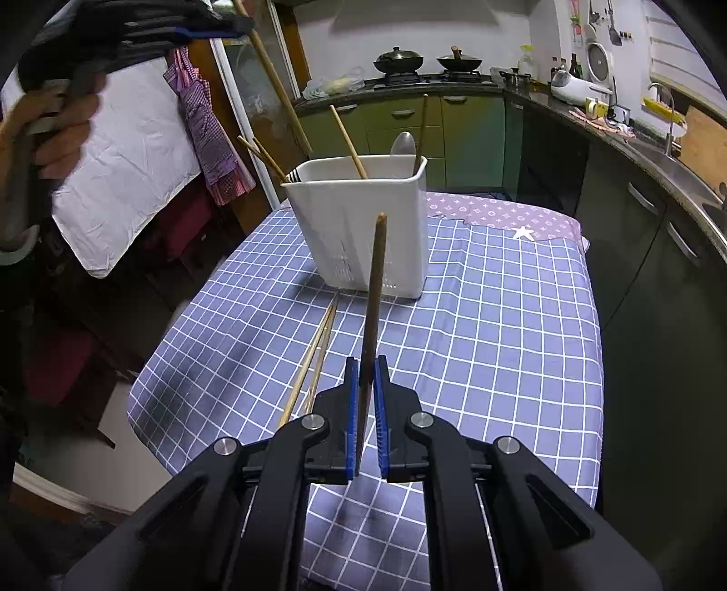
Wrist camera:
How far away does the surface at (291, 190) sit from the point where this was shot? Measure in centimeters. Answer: 26.7 cm
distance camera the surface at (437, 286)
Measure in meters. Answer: 0.346 m
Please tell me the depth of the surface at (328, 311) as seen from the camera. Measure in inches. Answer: 14.0 in
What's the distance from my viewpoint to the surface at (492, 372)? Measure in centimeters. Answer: 25.7 cm
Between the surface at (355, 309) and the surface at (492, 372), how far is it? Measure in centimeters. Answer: 17.9 cm
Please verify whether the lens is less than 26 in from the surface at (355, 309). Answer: yes
